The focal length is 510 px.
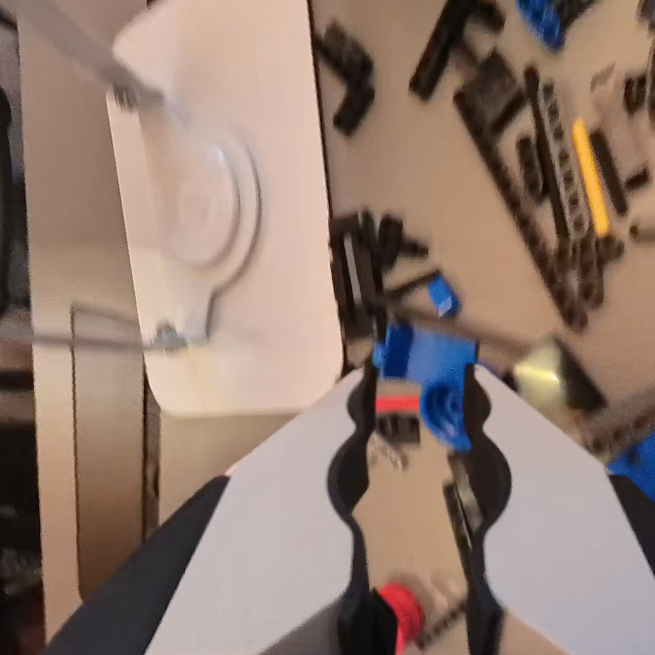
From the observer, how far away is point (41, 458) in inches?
19.36

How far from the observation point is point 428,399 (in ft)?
0.673

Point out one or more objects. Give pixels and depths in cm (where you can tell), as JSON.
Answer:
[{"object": "black beam", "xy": [461, 495]}, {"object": "blue wheel hub", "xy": [444, 413], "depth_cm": 20.5}]

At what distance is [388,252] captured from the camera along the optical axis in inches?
9.26

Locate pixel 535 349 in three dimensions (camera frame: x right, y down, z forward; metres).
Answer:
(0.082, 0.009, 0.189)

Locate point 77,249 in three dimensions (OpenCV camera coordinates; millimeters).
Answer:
(-175, -49, 433)

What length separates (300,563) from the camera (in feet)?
0.239

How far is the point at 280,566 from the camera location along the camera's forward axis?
0.239ft

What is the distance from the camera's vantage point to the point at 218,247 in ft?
0.995

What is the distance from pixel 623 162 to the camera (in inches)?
6.74

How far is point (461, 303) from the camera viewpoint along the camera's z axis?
21.6 centimetres
